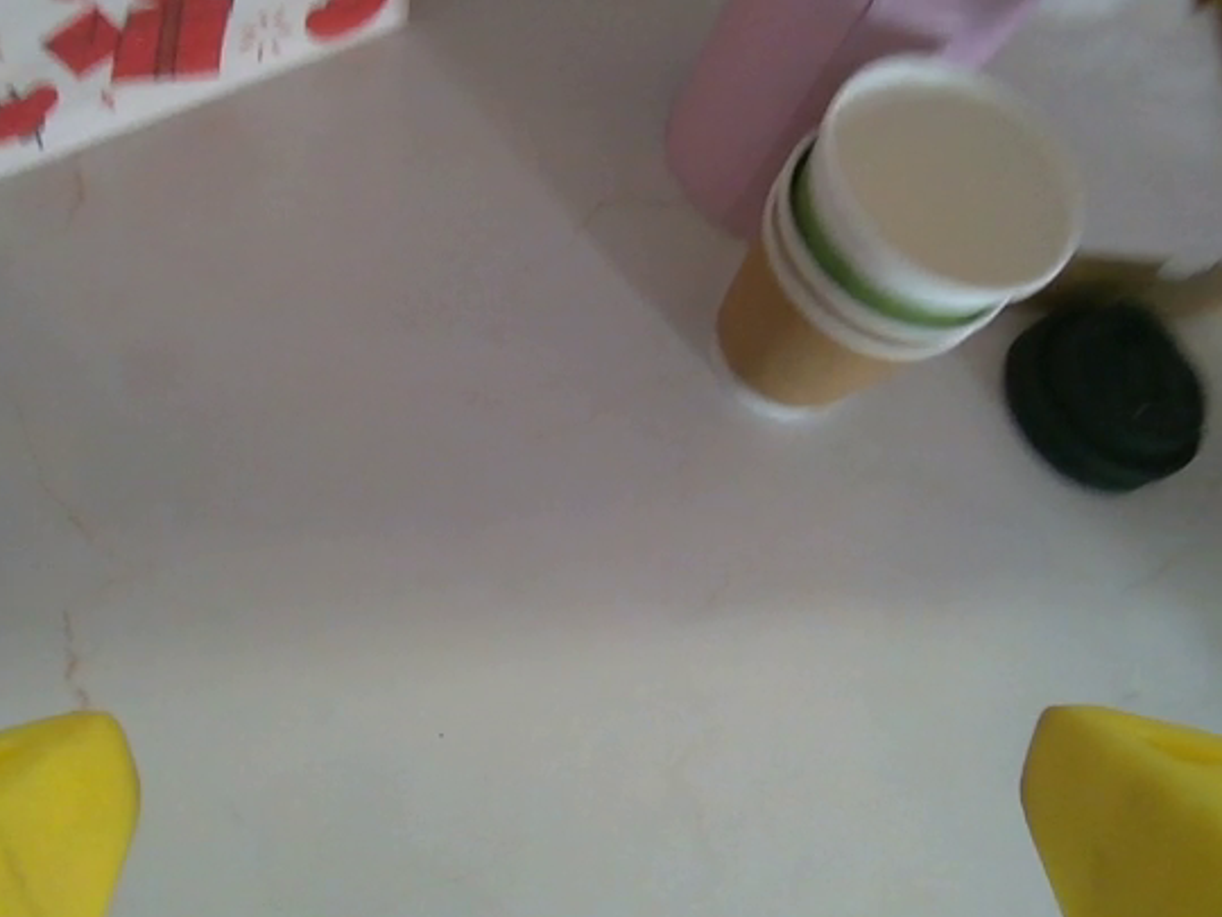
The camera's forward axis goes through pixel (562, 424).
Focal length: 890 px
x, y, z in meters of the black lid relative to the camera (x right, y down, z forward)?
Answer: 0.239, -0.012, 0.387
